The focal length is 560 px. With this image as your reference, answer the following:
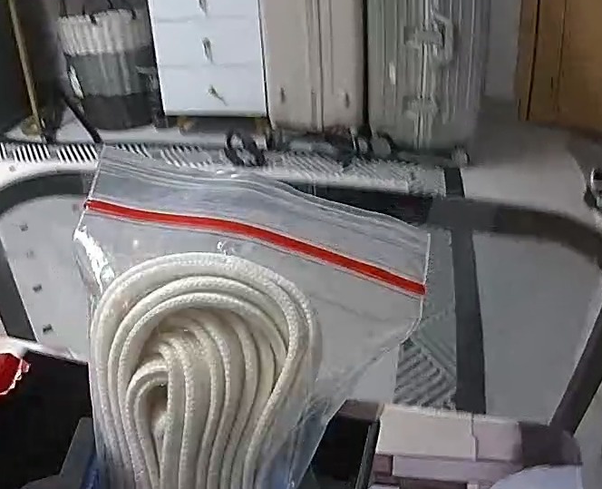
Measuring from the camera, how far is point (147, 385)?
0.099 metres

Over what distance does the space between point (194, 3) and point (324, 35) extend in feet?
1.287

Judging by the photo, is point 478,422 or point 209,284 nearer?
point 209,284

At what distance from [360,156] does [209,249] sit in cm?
157.8

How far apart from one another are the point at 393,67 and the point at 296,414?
5.036 ft

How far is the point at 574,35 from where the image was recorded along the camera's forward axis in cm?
176.9

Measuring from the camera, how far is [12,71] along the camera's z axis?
1870mm

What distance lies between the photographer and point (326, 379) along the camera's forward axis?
100 millimetres

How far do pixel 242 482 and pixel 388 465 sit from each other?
0.213 meters

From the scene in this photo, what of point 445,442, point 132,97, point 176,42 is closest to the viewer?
point 445,442

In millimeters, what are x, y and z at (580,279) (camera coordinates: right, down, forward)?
(259, 26, 466)

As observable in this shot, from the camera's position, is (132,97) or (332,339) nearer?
(332,339)

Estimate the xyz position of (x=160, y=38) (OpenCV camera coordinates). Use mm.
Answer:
(-408, -643, 1602)

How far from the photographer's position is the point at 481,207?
0.547 m

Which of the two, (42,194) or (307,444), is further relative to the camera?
(42,194)

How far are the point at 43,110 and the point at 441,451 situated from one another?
2.095 m

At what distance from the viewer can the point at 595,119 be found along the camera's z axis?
75.56 inches

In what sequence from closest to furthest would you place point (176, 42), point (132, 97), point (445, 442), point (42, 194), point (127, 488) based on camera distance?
point (127, 488) < point (445, 442) < point (42, 194) < point (176, 42) < point (132, 97)

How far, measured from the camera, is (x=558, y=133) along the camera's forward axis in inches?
74.71

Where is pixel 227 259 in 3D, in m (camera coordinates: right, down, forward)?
(-0.014, 0.003, 0.103)

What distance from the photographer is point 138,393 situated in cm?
9.9

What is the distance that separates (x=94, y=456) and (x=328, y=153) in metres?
1.600

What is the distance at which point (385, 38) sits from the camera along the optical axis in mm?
1476
